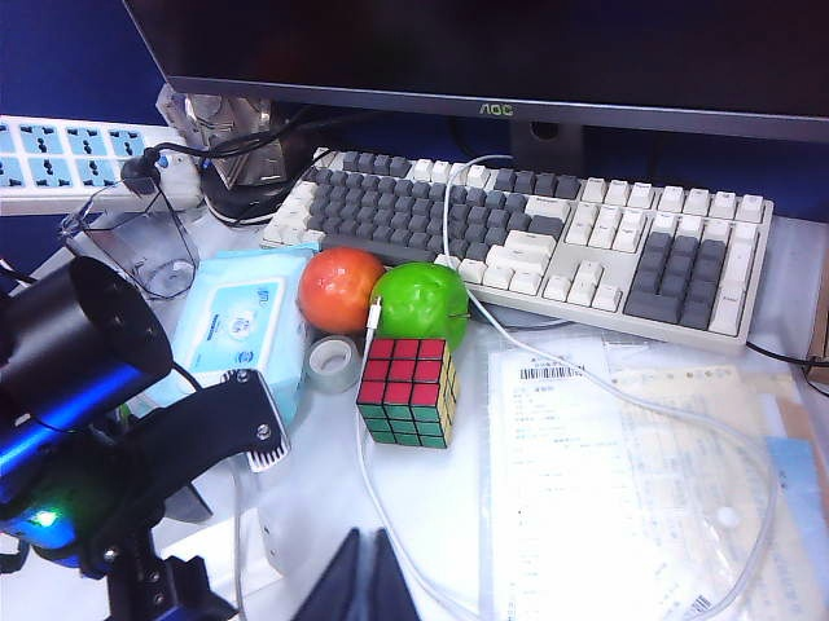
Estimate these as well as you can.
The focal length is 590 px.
Prompt: Tell me the coordinates of the green apple in the camera's frame of reference, where the axes are x right, y down, z forward, in mm.
Response: (2, -11, 441)

Prompt: Please determine the vector pointing from the gripper's fingertips to the tape roll, with components in mm along the camera axes (x right, y down, z forward).
Response: (-67, 8, 401)

